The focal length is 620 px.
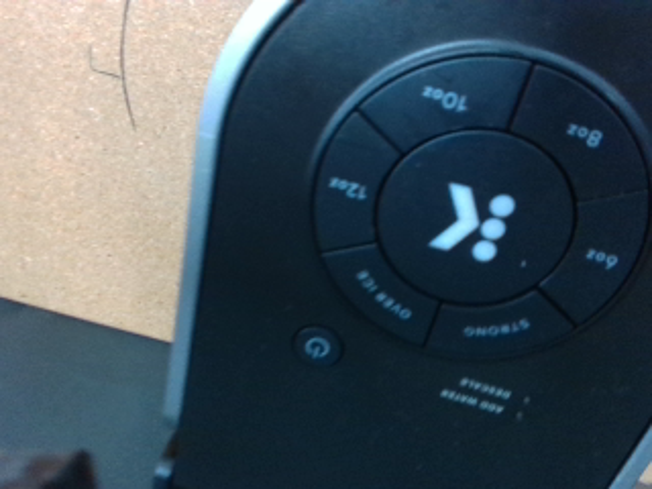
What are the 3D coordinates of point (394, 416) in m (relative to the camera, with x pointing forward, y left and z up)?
(0.154, -0.014, -0.043)

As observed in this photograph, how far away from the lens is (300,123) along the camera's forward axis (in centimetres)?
12.4

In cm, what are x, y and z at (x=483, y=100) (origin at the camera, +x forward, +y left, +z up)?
(11.5, -2.7, 2.6)

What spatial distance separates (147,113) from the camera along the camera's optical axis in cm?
46.7

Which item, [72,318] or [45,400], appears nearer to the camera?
[45,400]

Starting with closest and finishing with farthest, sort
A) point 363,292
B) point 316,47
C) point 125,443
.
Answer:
point 316,47, point 363,292, point 125,443

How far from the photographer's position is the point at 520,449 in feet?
0.497

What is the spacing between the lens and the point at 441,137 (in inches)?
4.72

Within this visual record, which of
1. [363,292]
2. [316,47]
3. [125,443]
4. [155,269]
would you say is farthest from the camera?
[155,269]

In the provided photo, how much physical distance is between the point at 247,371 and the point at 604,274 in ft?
0.282

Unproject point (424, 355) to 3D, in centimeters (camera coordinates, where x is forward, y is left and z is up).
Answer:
(14.4, -2.0, -2.6)

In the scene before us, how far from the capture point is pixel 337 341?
147mm

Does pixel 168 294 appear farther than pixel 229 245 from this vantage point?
Yes

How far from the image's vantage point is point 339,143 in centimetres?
12.4

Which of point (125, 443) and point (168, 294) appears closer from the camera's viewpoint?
point (125, 443)

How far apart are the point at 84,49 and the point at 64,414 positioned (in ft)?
0.889

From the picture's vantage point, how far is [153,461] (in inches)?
17.89

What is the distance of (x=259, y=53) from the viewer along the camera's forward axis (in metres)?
0.119

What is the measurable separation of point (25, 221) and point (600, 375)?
51.2cm

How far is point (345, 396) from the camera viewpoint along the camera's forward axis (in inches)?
6.08

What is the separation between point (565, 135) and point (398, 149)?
3.1 centimetres

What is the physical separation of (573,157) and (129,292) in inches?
19.38

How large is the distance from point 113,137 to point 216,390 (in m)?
0.370
